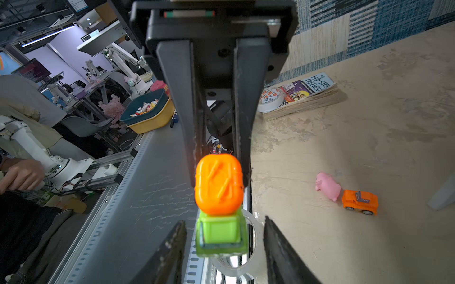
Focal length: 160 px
[request] Report the depth value at the pink pig at pixel <326, 184>. Round it.
[reply] Its depth is about 0.28 meters.
[request] Before I do anything, I need to know how wide the orange car at pixel <361, 200> is. Round it.
[reply] Something like 0.03 meters.
[request] Please report the distance between the lens and the orange car at pixel <361, 200>. Round it.
[reply] Looks like 0.25 meters.
